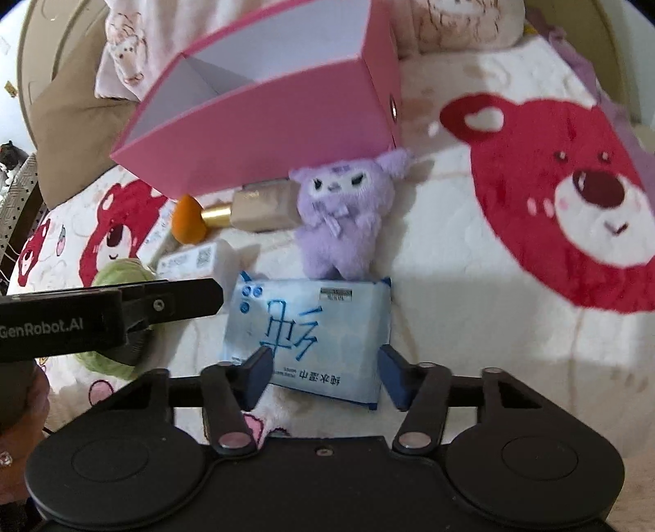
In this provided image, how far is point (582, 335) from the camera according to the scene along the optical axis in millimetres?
134

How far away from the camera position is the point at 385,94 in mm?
184

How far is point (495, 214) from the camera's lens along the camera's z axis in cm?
18.0

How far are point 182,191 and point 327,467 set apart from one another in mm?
342

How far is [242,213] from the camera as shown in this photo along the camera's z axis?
0.247m

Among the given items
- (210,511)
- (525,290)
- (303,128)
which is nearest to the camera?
(210,511)

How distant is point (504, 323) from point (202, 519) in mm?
179

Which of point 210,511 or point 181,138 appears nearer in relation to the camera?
point 210,511

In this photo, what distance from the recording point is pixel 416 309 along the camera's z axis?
7.35 inches

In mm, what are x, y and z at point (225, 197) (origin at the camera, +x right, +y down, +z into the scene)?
(-102, -96, 300)

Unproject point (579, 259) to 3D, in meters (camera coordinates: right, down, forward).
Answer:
(0.166, -0.019, 0.146)

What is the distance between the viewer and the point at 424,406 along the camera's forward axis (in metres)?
0.071

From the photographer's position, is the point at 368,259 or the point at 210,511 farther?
the point at 368,259

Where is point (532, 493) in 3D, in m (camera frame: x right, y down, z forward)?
(0.038, 0.037, 0.036)

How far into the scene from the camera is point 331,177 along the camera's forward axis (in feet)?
0.707

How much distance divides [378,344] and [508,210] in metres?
0.127

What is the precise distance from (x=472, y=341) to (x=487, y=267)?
4.8 cm

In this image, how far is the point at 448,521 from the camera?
3.6cm

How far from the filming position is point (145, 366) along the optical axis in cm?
26.5

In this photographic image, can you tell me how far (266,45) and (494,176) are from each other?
1.032 ft

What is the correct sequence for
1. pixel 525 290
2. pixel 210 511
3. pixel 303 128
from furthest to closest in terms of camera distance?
1. pixel 303 128
2. pixel 525 290
3. pixel 210 511

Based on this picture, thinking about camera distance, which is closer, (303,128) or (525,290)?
(525,290)

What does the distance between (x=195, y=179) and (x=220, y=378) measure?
0.264 metres
